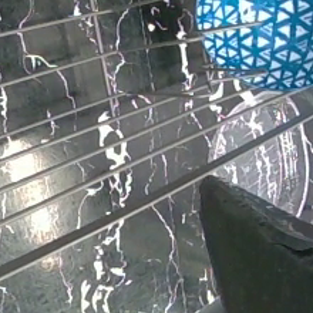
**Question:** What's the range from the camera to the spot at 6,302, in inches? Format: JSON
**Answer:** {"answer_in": 14.6}

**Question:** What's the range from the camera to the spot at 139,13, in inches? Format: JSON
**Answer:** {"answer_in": 17.2}

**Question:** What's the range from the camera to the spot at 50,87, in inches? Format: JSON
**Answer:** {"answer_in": 15.0}

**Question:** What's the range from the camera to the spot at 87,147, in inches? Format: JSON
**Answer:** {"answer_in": 16.2}

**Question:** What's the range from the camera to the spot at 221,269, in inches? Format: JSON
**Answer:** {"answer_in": 5.6}

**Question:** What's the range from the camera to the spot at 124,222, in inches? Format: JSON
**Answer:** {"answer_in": 17.6}

